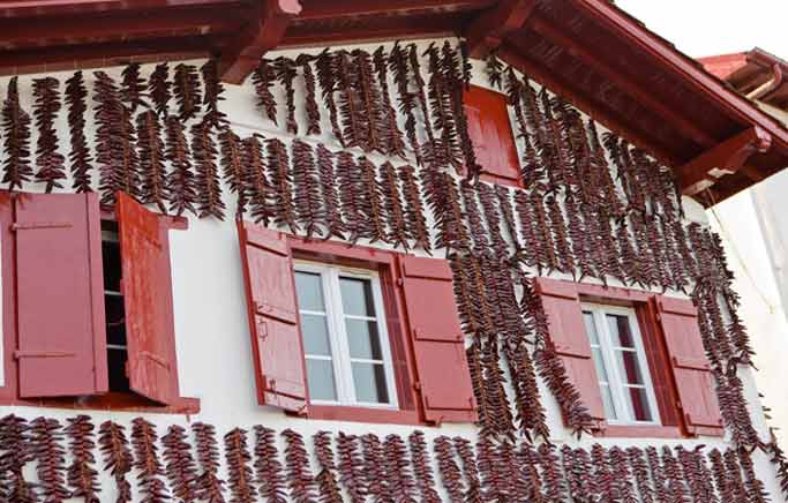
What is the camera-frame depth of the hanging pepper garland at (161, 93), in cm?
851.6
